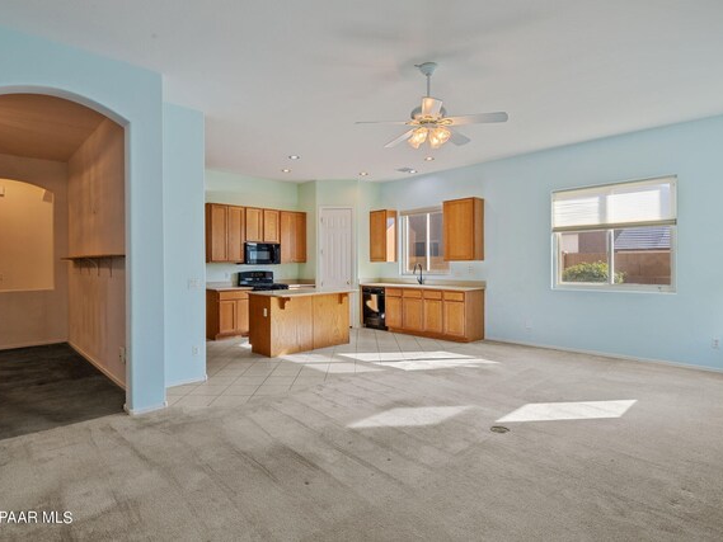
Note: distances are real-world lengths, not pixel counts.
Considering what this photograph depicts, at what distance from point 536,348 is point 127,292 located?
5.53 m

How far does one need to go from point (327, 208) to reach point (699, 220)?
5.82 metres

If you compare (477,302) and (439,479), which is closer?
(439,479)

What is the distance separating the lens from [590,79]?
3.78 metres

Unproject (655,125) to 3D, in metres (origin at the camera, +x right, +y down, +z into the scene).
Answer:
(3.62, -1.81, 5.11)

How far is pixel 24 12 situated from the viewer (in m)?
2.69

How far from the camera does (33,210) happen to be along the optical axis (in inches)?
263

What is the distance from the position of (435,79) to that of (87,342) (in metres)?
5.44

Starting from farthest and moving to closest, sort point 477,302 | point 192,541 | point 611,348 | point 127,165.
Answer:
point 477,302, point 611,348, point 127,165, point 192,541

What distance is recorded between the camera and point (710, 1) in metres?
2.68

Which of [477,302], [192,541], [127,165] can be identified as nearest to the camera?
[192,541]

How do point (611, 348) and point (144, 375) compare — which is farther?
point (611, 348)

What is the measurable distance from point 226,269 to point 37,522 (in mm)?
5801

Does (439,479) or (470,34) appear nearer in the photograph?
(439,479)

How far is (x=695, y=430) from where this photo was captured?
10.5ft

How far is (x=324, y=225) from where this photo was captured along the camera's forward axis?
326 inches

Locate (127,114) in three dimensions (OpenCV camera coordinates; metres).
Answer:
(-1.99, -1.33, 3.43)

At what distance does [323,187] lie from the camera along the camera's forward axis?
8.25 m

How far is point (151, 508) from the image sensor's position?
216cm

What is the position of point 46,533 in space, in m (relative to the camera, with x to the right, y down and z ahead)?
(-1.53, 1.28, 1.95)

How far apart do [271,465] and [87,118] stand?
4.15m

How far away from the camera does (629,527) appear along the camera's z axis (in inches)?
80.4

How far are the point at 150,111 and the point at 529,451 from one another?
4.09 meters
